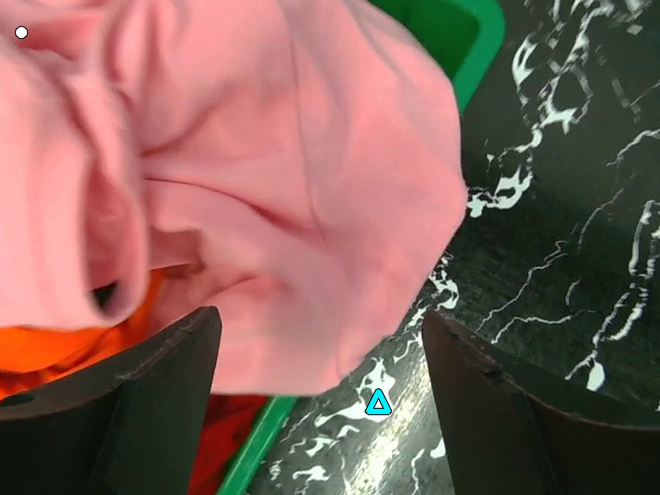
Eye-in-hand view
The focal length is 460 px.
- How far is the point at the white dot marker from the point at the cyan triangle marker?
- about 25.2 cm
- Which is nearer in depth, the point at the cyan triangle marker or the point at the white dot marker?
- the point at the white dot marker
